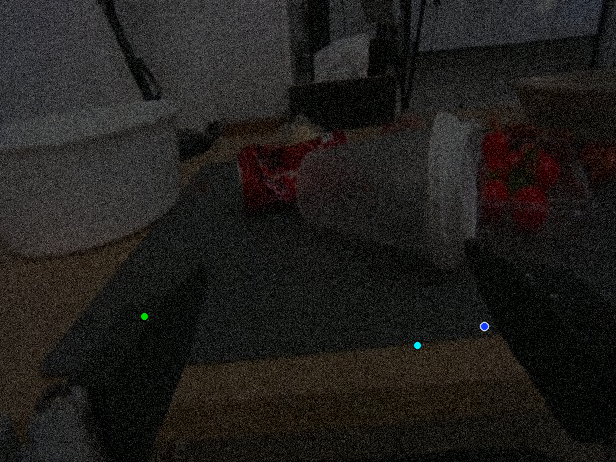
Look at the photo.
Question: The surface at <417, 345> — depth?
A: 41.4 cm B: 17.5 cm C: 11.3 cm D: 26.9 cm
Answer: B

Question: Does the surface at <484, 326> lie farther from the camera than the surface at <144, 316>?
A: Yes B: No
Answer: A

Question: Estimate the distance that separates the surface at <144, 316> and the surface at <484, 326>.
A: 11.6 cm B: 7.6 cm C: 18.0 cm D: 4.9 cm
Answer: C

